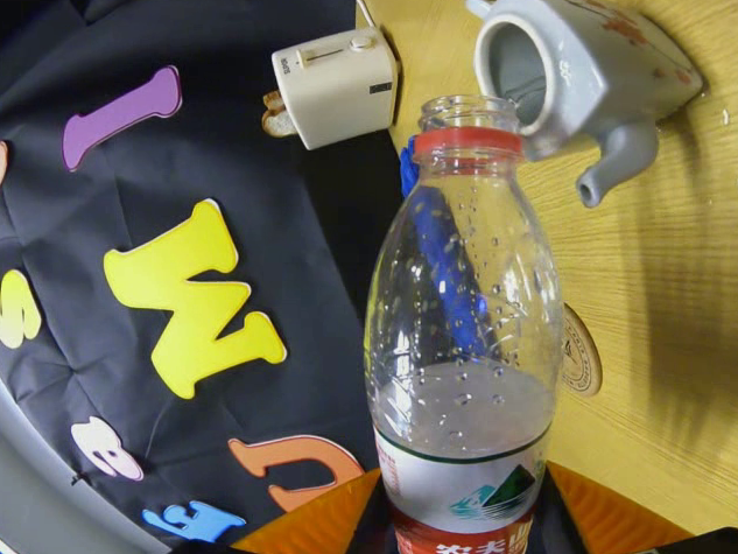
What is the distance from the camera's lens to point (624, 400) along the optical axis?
21.4 cm

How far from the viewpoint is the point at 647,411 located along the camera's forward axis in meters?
0.18

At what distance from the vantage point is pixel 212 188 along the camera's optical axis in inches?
26.33

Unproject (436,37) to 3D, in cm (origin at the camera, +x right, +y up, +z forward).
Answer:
(4.2, 25.6, 27.9)

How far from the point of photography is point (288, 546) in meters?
0.07

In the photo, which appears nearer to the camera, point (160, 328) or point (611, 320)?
point (611, 320)

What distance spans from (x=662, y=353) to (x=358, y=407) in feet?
1.93

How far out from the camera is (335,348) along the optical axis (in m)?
0.66

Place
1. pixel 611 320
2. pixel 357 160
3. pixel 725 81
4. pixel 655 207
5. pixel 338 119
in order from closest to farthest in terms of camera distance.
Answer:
pixel 725 81, pixel 655 207, pixel 611 320, pixel 338 119, pixel 357 160

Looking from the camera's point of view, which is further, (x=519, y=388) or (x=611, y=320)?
(x=611, y=320)

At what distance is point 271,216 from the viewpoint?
2.178 ft

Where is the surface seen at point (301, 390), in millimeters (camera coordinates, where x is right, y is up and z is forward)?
(-136, -234, 669)

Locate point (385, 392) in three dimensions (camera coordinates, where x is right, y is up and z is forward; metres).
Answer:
(0.003, -0.034, 0.092)

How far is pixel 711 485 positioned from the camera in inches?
4.66

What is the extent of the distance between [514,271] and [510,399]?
35 millimetres

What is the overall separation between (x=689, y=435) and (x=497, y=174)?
0.21m

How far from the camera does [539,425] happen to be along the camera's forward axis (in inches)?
3.25

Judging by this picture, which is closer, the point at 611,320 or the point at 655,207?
the point at 655,207

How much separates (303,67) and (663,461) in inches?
22.95

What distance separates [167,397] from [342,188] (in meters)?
0.60

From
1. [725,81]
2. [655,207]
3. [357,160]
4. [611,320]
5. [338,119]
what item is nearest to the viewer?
[725,81]

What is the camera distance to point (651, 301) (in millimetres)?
160
